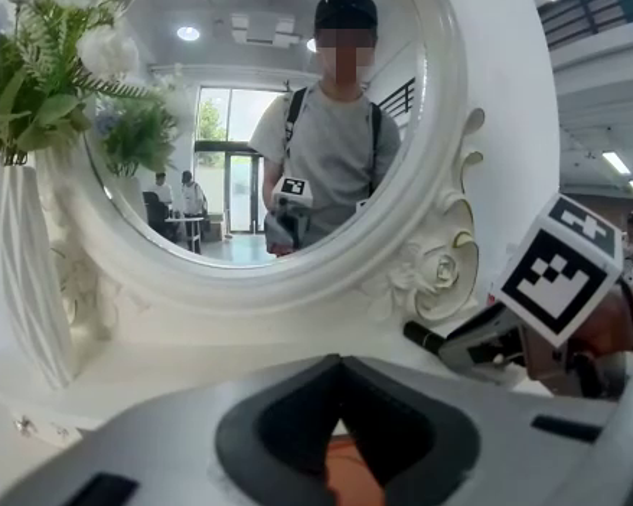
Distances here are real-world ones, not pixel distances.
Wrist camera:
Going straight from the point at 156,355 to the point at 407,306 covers 32.4 centimeters.
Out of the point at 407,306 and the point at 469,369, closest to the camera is the point at 469,369.
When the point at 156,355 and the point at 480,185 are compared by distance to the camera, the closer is the point at 156,355.
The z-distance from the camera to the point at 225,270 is 24.0 centimeters.
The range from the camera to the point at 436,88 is 20.8 centimeters.
